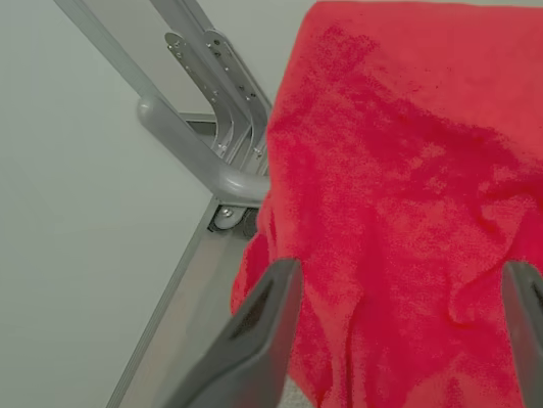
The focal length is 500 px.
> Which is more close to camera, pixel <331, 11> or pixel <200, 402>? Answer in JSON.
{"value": "pixel <200, 402>"}
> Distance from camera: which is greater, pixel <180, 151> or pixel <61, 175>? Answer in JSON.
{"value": "pixel <180, 151>"}
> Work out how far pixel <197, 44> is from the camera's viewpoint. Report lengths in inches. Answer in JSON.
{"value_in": 30.0}
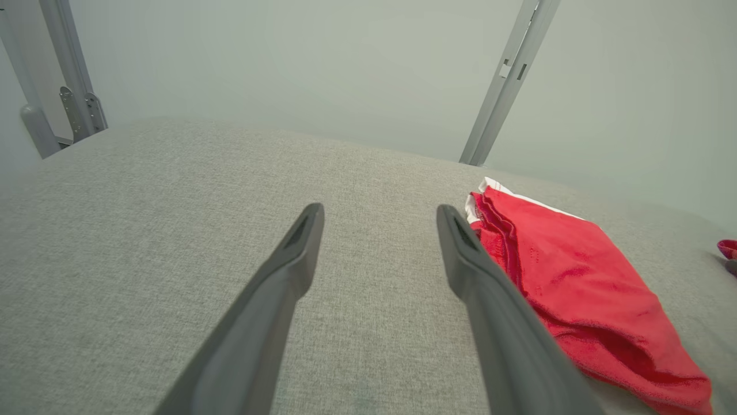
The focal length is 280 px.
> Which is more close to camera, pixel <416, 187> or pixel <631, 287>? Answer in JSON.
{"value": "pixel <631, 287>"}
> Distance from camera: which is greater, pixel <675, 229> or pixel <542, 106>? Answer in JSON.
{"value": "pixel <542, 106>"}
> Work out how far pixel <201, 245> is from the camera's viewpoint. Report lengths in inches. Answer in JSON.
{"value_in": 8.5}
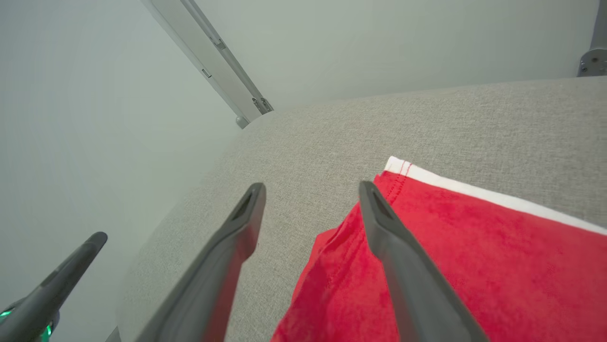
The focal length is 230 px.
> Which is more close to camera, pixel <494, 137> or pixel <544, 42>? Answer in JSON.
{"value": "pixel <494, 137>"}
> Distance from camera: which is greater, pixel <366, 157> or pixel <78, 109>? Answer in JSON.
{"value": "pixel <78, 109>"}
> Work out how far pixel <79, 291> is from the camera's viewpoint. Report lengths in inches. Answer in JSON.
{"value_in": 26.5}
